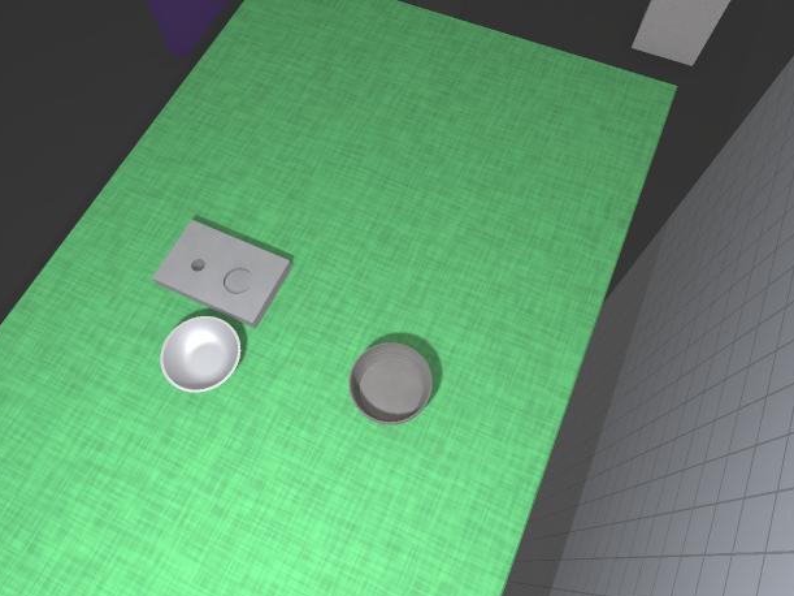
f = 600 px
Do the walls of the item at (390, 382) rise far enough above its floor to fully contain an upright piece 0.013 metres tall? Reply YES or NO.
YES
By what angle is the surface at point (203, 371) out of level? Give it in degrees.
1°
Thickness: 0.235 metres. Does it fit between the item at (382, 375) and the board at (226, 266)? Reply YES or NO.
NO
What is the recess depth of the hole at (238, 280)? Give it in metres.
0.006 metres
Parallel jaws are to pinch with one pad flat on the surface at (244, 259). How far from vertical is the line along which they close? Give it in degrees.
0°
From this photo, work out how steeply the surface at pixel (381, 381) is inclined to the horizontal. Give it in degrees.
0°
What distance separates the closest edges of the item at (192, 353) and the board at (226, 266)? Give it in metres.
0.015 metres
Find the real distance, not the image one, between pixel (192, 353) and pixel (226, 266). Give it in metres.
0.105 metres
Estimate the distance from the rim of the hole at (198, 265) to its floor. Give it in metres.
0.016 metres
